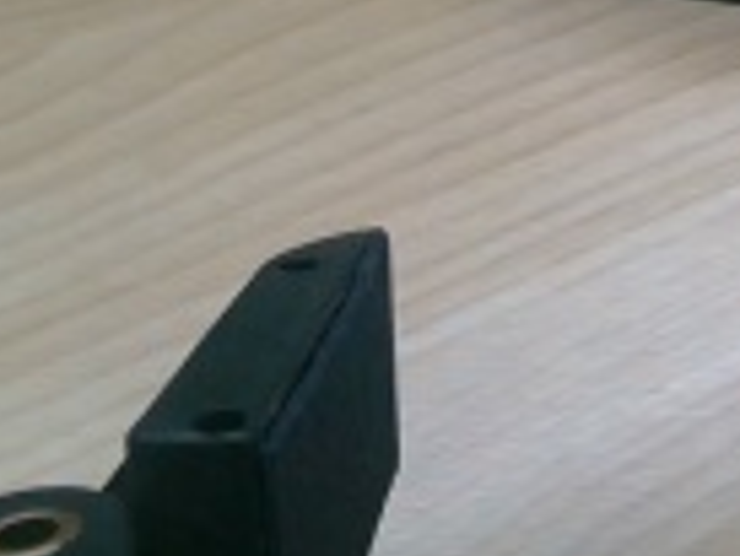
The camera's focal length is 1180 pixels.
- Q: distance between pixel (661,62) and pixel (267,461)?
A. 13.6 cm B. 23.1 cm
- A
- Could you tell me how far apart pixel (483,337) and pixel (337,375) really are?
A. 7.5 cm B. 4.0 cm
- A
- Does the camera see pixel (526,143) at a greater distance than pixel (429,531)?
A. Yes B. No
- A
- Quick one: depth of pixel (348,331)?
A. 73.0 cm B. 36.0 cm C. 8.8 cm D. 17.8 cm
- C
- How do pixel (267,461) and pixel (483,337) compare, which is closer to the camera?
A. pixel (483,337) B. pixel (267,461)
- B
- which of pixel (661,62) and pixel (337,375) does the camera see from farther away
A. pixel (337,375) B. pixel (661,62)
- B
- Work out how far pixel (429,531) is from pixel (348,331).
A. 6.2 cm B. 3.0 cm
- A
